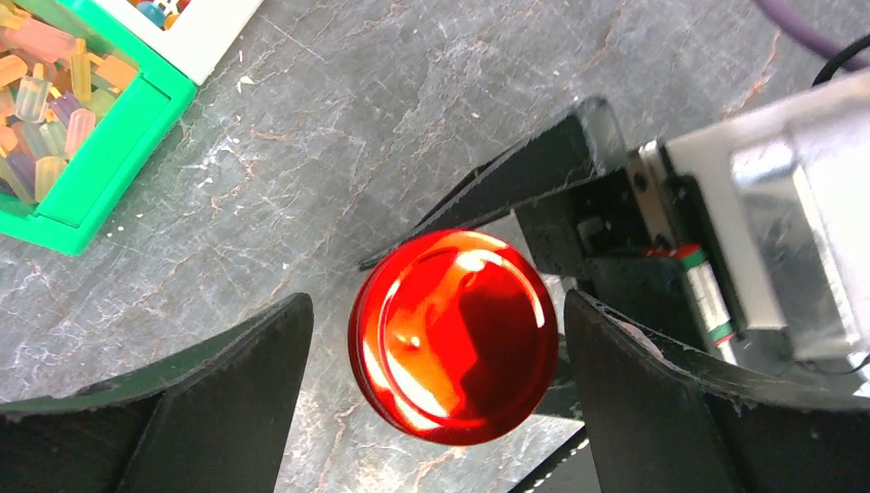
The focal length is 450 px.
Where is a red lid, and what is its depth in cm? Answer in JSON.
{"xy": [455, 338], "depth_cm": 12.8}
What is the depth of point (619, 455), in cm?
10.3
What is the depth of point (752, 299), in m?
0.123
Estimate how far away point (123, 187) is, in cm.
25.3
